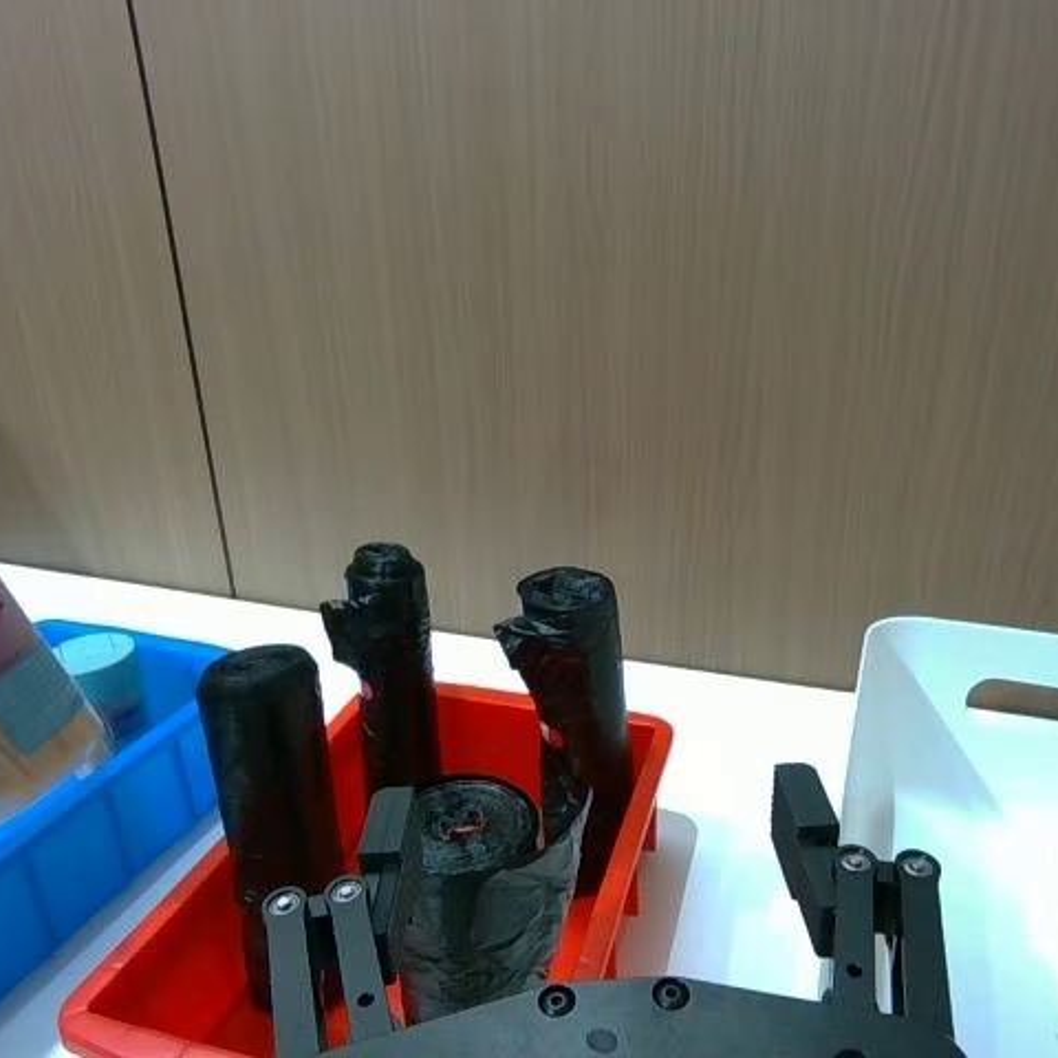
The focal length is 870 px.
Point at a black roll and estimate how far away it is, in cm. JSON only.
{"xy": [258, 695], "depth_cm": 31.7}
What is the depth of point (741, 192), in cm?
52.2
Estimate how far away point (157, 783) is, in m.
0.453
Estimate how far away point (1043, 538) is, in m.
0.541
